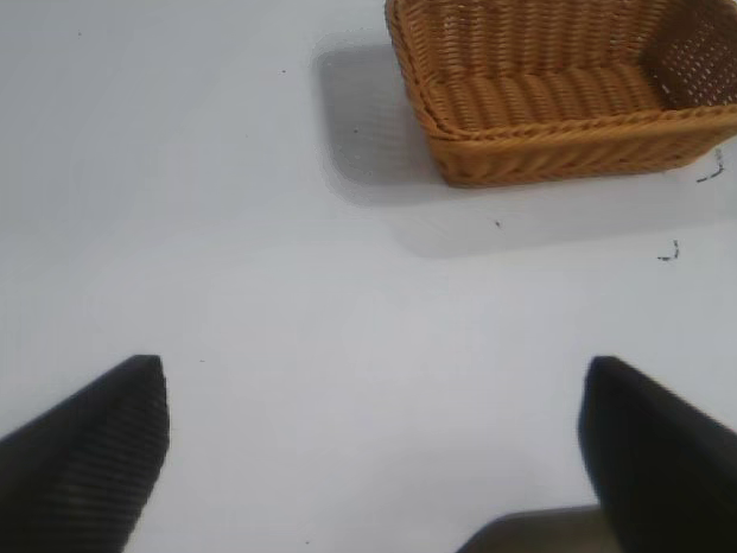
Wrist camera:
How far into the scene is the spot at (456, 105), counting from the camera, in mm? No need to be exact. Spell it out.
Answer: four hundred eighty-two millimetres
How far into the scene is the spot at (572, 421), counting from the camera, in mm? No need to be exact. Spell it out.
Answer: three hundred thirty-seven millimetres
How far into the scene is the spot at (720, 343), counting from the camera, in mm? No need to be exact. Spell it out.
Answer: three hundred seventy millimetres
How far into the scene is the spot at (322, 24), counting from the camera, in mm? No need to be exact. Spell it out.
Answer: five hundred forty-seven millimetres
